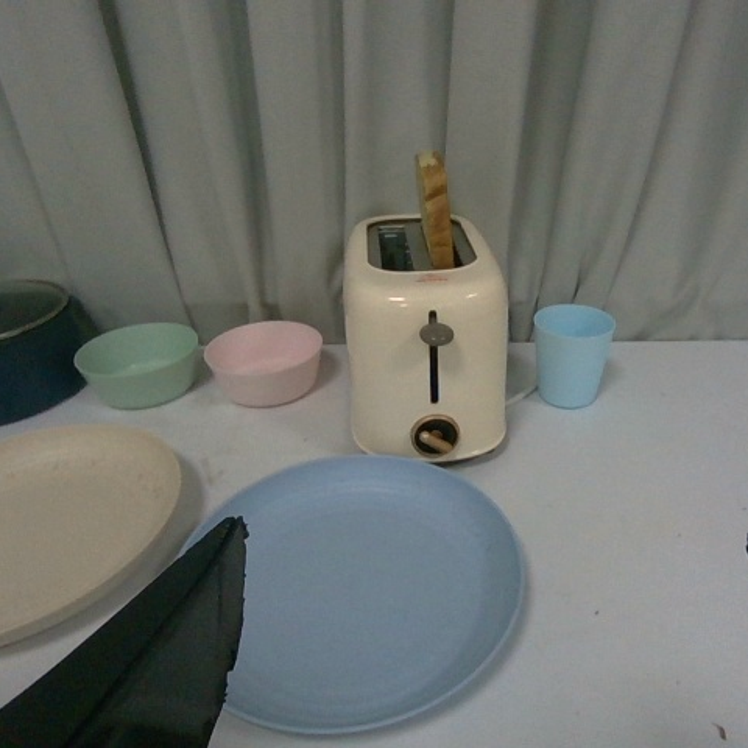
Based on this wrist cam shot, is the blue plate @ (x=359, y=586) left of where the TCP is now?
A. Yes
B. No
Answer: A. Yes
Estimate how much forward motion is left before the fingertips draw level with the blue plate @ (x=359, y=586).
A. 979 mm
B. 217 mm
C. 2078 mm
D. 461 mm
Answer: B. 217 mm
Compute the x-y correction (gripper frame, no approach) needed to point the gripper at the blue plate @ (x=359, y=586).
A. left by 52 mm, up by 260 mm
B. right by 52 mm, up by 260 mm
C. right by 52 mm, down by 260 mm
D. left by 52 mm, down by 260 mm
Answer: D. left by 52 mm, down by 260 mm
